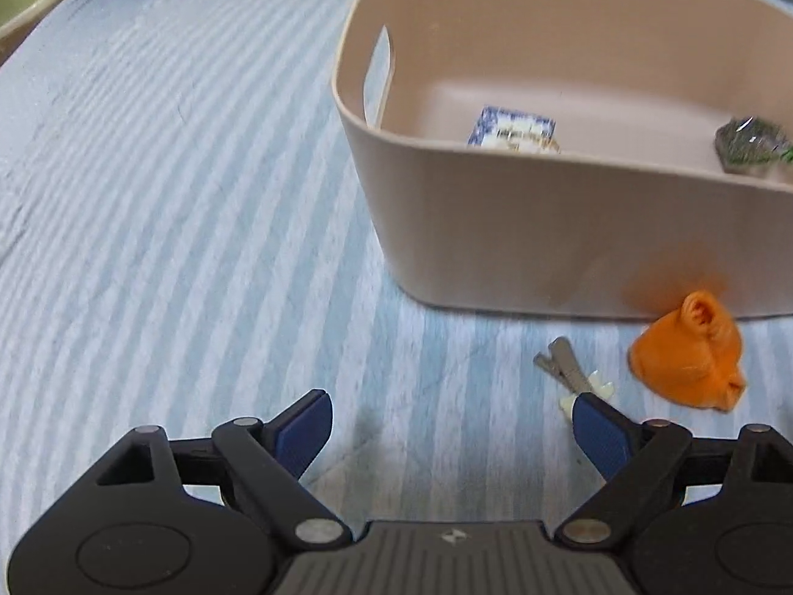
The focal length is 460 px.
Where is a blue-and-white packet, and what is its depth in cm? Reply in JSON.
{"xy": [515, 130], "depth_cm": 25.6}
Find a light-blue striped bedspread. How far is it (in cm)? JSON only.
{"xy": [148, 233], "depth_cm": 24.2}
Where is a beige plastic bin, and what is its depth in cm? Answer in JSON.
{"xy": [576, 233], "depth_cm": 15.0}
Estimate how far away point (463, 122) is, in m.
0.290
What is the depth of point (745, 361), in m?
0.205
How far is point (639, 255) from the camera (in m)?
0.159
